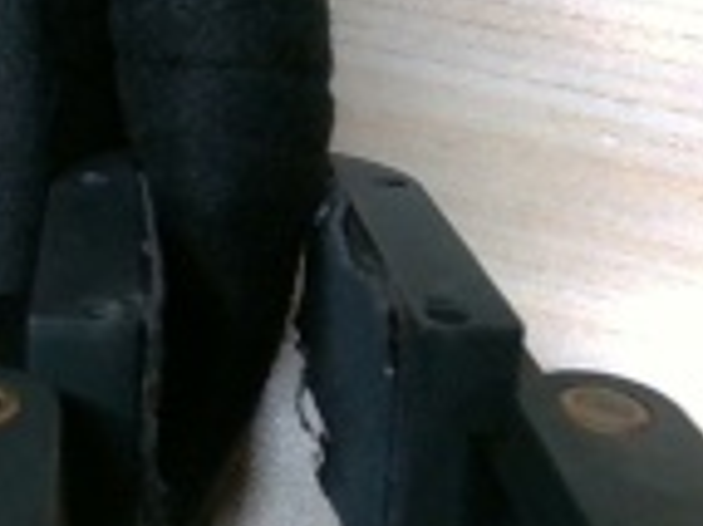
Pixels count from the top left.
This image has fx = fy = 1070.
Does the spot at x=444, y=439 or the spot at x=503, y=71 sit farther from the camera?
spot at x=503, y=71
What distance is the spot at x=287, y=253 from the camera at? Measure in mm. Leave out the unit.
97
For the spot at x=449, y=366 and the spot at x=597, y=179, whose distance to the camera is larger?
spot at x=597, y=179
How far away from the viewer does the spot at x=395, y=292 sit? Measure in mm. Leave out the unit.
82
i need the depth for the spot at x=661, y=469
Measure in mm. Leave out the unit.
71
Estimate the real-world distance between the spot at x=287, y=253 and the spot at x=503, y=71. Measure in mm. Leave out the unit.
55
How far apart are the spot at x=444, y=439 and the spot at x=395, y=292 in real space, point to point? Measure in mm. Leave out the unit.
11
